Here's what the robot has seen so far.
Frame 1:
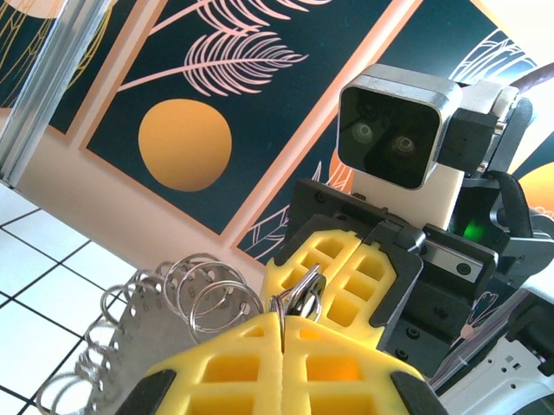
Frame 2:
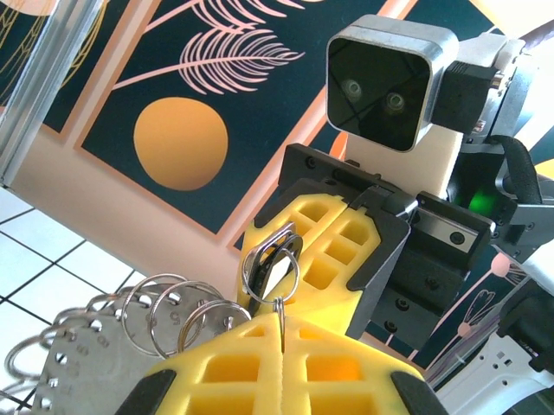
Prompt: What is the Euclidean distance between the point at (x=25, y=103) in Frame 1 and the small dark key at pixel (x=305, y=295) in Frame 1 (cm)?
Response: 69.6 cm.

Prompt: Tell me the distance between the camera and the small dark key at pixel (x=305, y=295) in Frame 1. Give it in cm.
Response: 11.1 cm.

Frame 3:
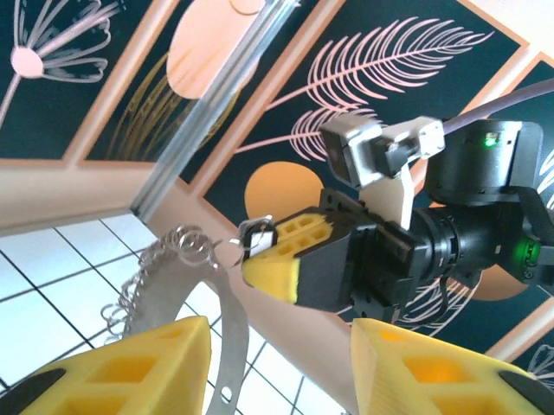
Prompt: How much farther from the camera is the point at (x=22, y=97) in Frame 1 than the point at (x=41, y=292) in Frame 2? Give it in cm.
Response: 12.2 cm.

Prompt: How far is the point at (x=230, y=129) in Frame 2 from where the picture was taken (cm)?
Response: 64.1 cm.

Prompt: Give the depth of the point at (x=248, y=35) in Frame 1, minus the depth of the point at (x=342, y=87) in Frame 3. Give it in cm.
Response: -9.1 cm.

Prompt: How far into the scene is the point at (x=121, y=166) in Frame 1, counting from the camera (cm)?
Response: 66.4 cm.

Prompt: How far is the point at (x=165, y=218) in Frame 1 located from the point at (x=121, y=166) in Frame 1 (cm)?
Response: 13.1 cm.

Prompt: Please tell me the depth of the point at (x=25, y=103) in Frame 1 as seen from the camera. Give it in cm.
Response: 59.7 cm.

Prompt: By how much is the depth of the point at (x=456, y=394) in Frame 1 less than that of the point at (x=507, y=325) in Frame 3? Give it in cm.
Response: 21.8 cm.

